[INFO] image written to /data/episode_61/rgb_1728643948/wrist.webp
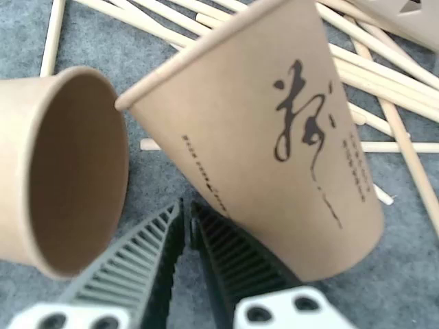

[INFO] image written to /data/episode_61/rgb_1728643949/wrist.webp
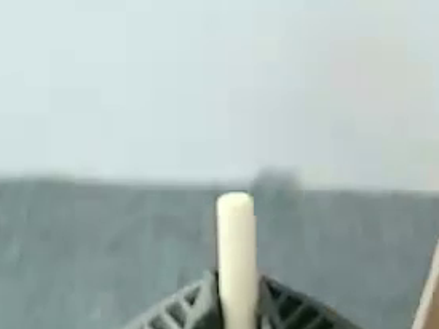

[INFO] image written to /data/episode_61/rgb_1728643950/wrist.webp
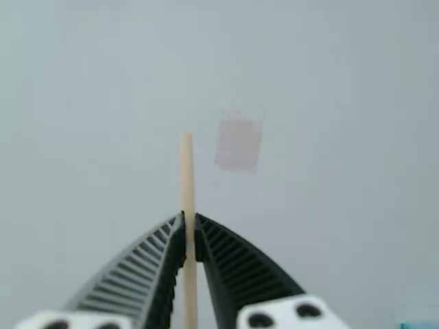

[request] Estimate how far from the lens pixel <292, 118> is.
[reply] 40.0 centimeters
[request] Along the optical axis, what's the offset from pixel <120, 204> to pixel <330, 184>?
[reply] 5.5 centimeters
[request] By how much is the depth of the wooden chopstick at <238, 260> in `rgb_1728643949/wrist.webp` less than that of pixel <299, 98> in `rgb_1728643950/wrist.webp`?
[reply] 27.0 centimeters
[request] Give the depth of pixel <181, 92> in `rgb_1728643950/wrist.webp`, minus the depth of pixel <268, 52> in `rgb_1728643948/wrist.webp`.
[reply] 28.3 centimeters
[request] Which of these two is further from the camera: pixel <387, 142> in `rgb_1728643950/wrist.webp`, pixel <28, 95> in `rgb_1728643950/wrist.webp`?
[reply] pixel <387, 142> in `rgb_1728643950/wrist.webp`
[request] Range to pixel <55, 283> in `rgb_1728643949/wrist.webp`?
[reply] 43.4 centimeters
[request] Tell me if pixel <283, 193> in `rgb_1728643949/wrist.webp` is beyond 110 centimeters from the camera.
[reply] nope
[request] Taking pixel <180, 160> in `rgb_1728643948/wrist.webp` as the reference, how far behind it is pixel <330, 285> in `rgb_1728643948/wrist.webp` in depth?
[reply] 4.8 centimeters
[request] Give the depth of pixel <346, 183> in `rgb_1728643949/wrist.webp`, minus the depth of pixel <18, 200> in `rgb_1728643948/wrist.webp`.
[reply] 45.7 centimeters
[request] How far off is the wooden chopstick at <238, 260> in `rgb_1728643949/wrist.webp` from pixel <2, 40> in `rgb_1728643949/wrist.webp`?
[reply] 40.7 centimeters
